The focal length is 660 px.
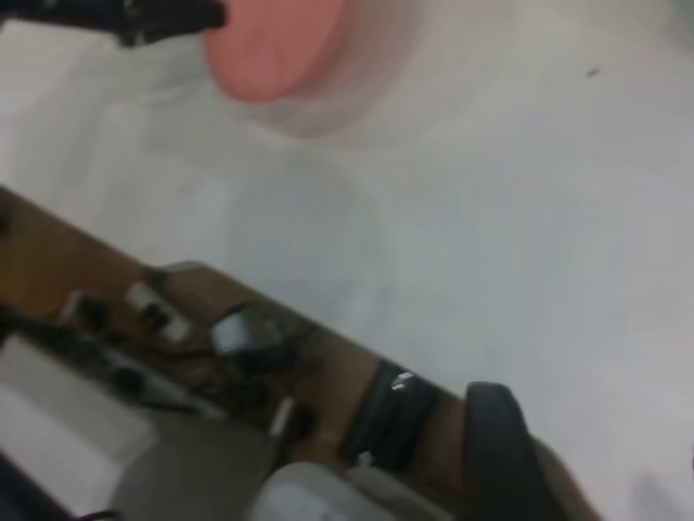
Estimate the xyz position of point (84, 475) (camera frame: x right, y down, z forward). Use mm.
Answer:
(-403, 329, 1041)

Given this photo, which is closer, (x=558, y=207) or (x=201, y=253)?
(x=558, y=207)

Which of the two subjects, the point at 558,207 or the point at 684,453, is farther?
the point at 558,207

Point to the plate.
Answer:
(278,43)

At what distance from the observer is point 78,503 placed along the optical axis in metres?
1.029

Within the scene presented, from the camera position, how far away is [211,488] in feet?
3.961

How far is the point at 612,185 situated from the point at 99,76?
1.761 feet

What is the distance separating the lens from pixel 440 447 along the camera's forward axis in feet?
4.345

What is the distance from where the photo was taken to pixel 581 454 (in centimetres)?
39.5

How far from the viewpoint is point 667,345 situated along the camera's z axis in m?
0.392

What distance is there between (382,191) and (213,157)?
179 millimetres

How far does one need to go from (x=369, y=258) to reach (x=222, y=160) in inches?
7.26

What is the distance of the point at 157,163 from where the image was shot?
63.3cm

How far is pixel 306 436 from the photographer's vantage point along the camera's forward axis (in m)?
1.479

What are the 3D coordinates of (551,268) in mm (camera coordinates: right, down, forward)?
(138, 2, 436)

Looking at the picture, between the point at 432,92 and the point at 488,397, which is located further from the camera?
the point at 432,92

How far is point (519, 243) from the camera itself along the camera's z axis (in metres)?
0.450

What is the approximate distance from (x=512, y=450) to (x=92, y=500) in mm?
1057
